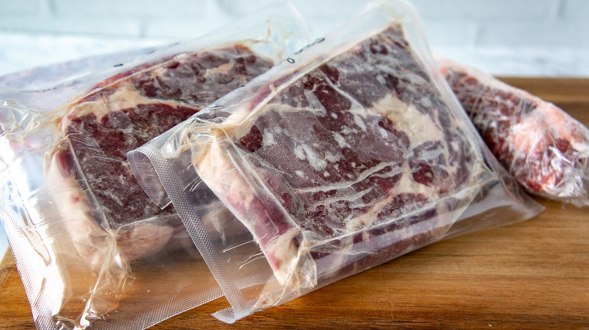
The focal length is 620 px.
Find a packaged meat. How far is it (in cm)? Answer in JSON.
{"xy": [126, 131], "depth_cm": 36.3}
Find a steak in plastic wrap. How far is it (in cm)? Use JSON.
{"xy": [344, 161], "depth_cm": 36.3}
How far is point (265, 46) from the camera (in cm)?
48.0
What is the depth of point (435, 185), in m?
0.387
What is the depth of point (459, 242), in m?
0.406
